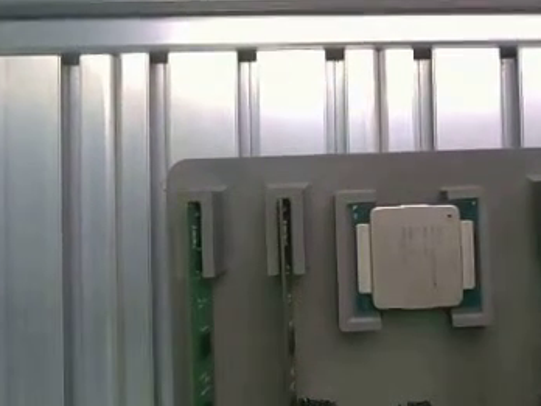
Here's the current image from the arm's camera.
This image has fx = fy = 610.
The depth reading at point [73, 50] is 28.5 centimetres.
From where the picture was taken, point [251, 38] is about 27.9 centimetres away.
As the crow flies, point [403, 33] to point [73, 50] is 15.0 centimetres.
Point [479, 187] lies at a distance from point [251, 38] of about 12.2 centimetres.
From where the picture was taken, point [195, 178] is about 27.3 centimetres away.
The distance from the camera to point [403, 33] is 27.3 centimetres.
